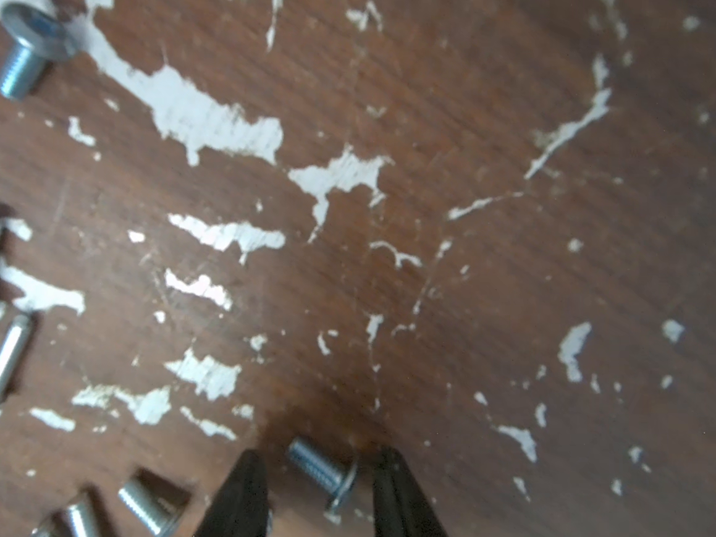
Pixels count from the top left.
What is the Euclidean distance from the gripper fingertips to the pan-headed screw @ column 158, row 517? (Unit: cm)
3.9cm.

